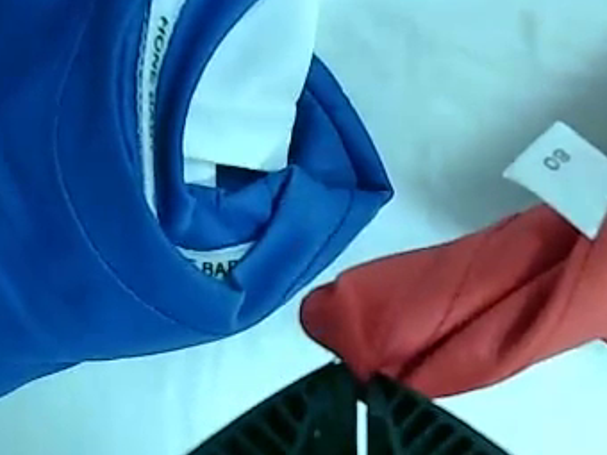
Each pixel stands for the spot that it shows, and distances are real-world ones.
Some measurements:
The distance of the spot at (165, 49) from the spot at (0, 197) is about 5 cm.
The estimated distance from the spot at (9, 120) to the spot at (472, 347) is 11 cm.
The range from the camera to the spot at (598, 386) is 21 cm.
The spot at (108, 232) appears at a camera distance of 18 cm.
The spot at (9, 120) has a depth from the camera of 18 cm.
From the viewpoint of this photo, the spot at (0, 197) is 18 cm away.
